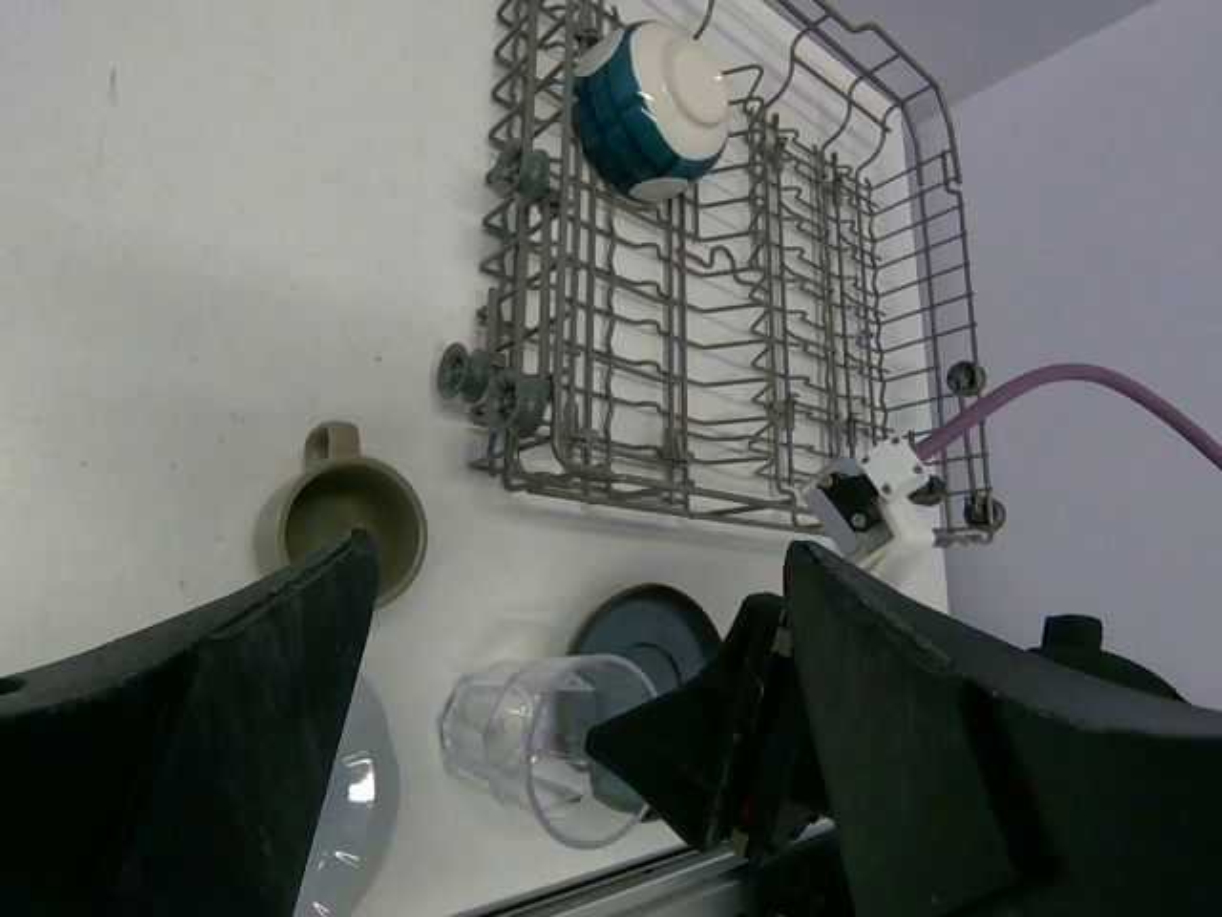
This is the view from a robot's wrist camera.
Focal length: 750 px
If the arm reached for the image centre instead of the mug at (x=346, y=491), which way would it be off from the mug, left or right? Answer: right
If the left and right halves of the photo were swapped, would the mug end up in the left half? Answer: no
